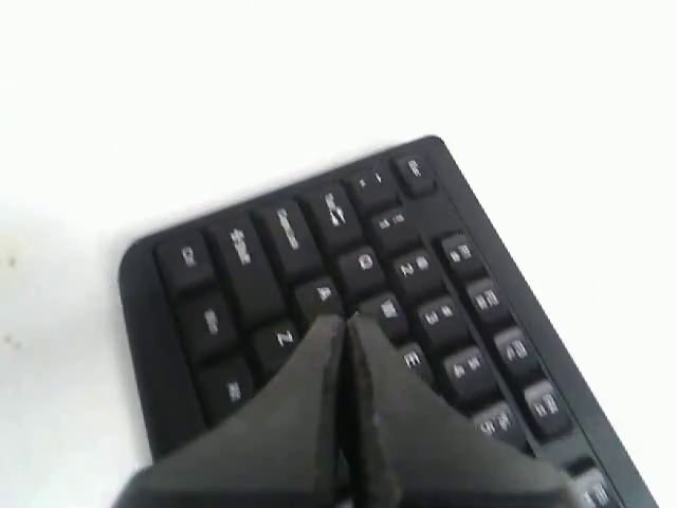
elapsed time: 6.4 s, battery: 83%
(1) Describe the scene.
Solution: A black keyboard with white lettering lies at an angle on a bright white surface. Dark gripper fingers reach in from the bottom of the view and cover some of the keys.
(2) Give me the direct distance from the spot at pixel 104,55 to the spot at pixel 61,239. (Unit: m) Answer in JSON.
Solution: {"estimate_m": 0.091}
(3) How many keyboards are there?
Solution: There is one keyboard in view.
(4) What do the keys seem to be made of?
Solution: They seem to be made of plastic.
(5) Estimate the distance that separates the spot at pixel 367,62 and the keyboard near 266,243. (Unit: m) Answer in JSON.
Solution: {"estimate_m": 0.110}
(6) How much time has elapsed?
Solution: 6.4 seconds
